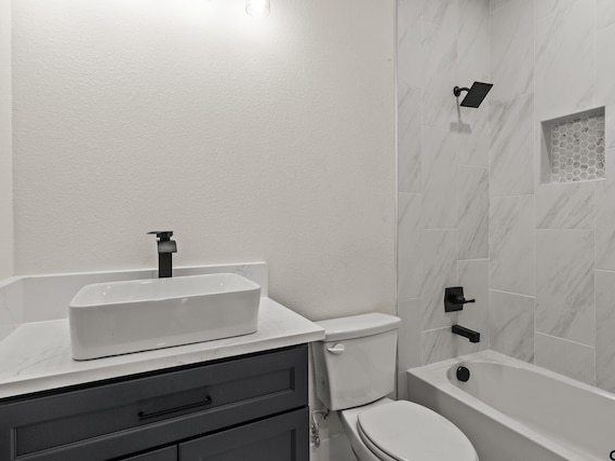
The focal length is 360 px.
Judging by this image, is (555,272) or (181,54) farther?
(555,272)

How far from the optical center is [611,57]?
157 centimetres

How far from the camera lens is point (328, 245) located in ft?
5.55

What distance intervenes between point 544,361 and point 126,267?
205 cm

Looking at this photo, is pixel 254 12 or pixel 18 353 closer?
pixel 18 353

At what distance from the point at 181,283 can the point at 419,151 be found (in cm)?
135

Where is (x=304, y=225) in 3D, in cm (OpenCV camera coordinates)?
(-1, -2, 163)

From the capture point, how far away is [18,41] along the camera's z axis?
47.6 inches

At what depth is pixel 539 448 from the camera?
1.27m

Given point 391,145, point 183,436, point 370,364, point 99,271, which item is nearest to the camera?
point 183,436

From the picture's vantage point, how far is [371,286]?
1.81 m

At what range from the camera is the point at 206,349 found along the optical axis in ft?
3.16

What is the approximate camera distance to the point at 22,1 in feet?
3.98

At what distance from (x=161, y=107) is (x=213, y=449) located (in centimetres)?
115

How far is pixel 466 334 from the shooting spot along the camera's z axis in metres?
1.96

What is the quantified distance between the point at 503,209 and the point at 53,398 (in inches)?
85.1

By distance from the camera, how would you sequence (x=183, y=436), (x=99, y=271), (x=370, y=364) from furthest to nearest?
(x=370, y=364) > (x=99, y=271) > (x=183, y=436)

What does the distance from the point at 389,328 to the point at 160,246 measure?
1.00m

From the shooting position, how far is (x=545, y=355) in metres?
1.87

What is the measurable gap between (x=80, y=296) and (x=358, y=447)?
3.64 feet

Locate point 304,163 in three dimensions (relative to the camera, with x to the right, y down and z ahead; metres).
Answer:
(-0.01, -0.30, 1.63)

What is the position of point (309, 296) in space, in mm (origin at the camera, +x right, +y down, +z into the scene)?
(12, 300, 1661)

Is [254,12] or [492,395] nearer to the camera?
[254,12]
